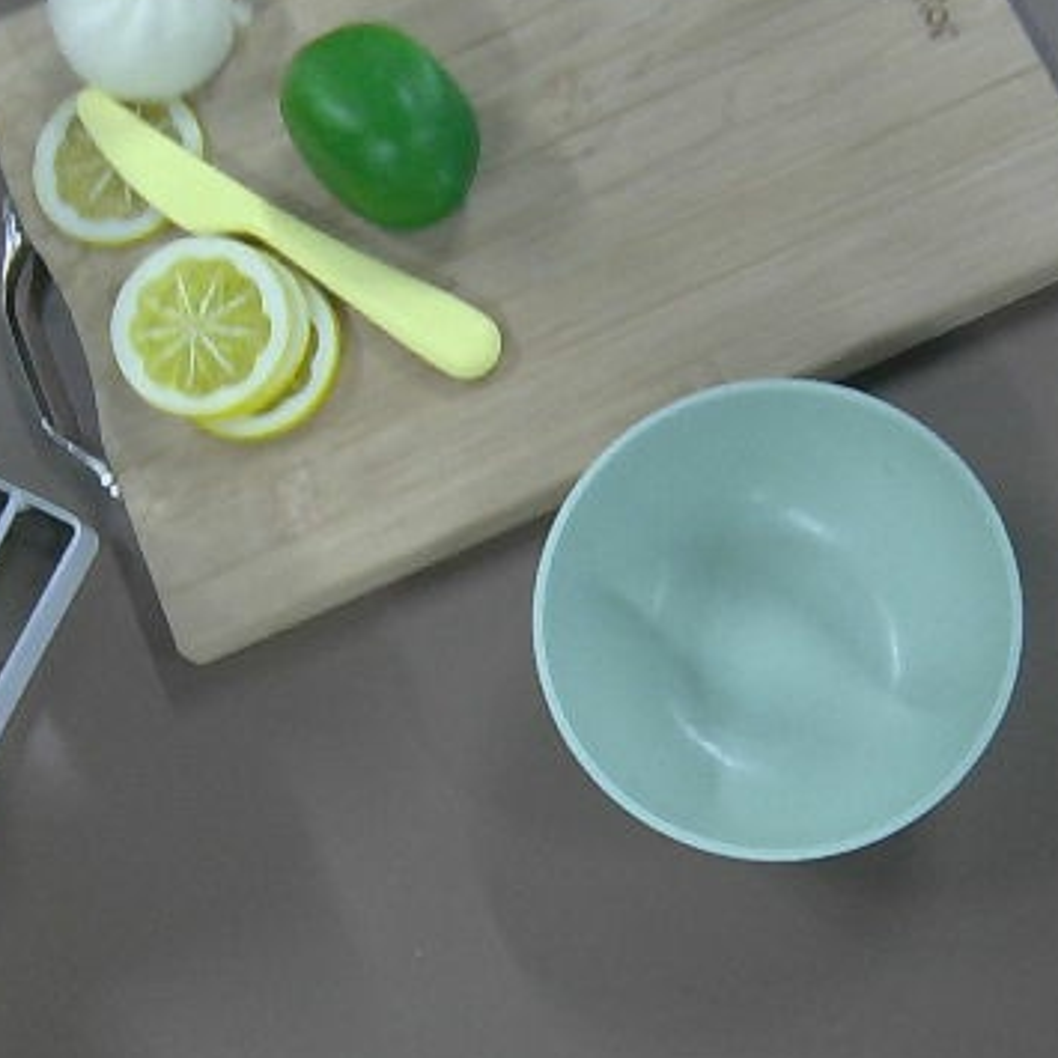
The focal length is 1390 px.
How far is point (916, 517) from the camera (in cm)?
41.0
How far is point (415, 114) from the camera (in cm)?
41.9
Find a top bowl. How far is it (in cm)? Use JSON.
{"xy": [782, 597], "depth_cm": 44.1}
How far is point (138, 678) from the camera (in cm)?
45.3
